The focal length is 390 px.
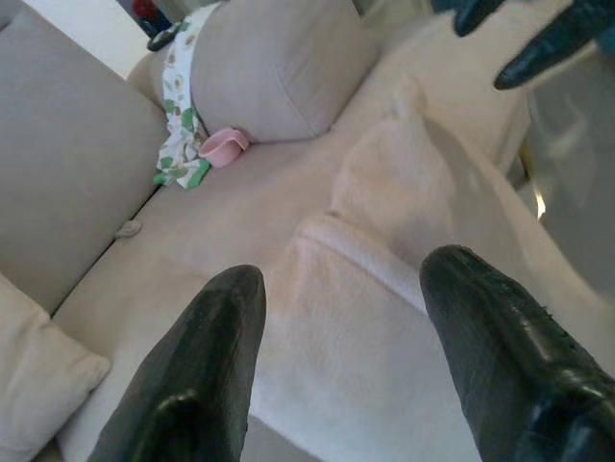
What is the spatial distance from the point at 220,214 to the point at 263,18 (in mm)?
303

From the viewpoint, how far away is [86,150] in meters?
0.828

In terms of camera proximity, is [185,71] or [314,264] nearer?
[314,264]

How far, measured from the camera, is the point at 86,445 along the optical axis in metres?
0.480

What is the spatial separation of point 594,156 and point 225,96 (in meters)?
0.778

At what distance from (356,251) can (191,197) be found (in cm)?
56.1

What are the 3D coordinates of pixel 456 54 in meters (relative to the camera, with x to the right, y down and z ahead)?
(0.214, -0.260, 0.550)

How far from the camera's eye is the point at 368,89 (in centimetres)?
61.8

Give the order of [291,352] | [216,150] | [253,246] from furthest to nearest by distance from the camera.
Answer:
[216,150]
[253,246]
[291,352]

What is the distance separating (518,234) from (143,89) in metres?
0.894

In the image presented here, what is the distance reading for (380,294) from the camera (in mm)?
235

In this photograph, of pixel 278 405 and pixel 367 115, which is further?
pixel 367 115

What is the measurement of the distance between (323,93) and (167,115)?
0.419 meters

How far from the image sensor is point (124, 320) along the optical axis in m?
0.582

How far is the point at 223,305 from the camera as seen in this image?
75mm

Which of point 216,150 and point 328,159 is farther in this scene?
point 216,150

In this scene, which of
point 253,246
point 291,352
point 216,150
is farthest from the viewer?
point 216,150

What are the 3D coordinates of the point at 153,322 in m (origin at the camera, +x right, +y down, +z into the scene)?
(-0.211, 0.118, 0.535)

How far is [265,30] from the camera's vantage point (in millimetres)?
567

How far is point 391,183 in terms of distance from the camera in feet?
0.863

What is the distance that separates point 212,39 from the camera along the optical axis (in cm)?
69.1

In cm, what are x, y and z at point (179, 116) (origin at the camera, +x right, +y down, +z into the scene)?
(-26.7, -25.0, 81.1)
